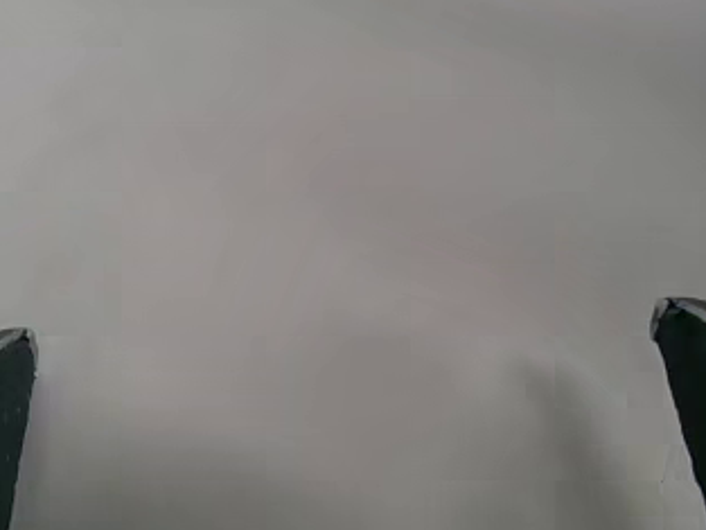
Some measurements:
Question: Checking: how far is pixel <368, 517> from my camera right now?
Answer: Around 105 mm

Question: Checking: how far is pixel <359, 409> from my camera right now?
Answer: Around 112 mm

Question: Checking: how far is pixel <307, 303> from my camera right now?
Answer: Around 119 mm

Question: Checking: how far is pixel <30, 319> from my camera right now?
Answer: Around 113 mm

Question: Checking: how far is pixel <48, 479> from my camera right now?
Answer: Around 99 mm

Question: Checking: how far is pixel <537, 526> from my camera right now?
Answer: Around 104 mm

